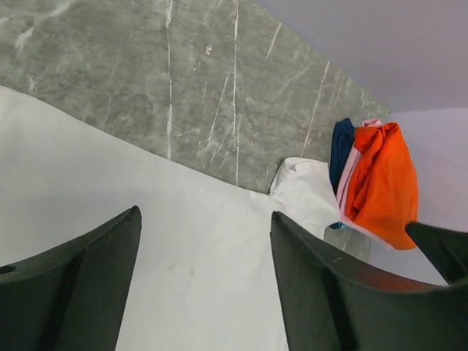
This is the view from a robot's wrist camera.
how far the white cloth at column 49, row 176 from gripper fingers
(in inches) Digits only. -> 6.6
